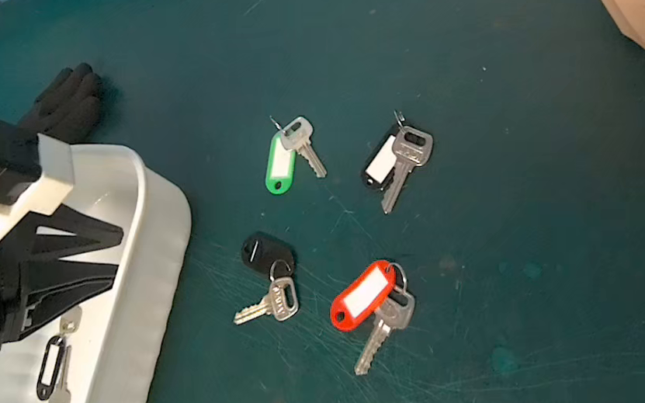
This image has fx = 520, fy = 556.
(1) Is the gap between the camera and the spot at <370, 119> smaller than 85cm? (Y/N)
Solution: Y
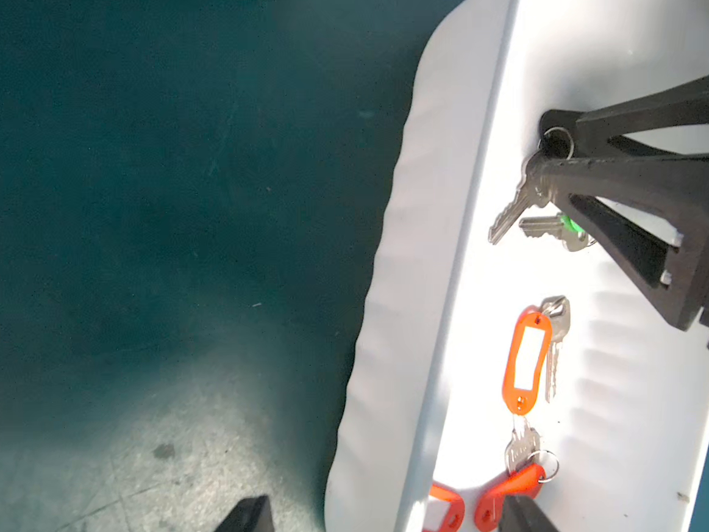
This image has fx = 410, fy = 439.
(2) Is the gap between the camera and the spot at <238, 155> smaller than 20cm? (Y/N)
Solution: Y
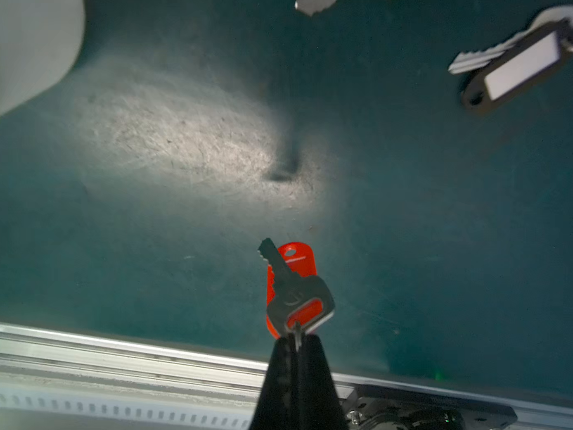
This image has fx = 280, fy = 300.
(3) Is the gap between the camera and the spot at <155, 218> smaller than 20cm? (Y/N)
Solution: Y
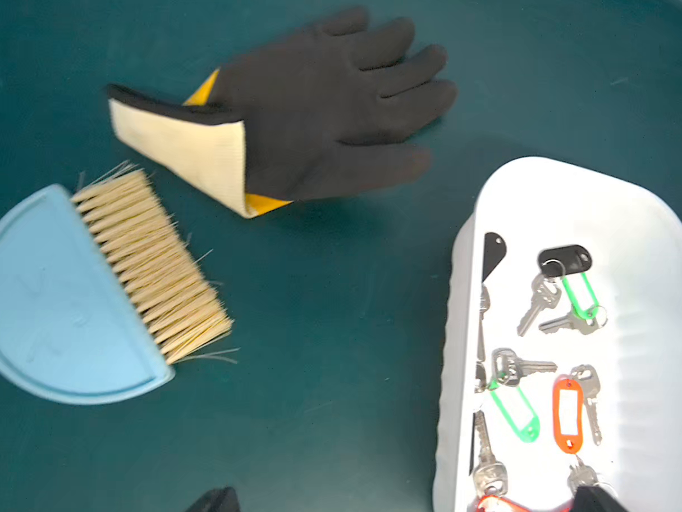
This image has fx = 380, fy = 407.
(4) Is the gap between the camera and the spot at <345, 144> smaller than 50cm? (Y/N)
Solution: Y
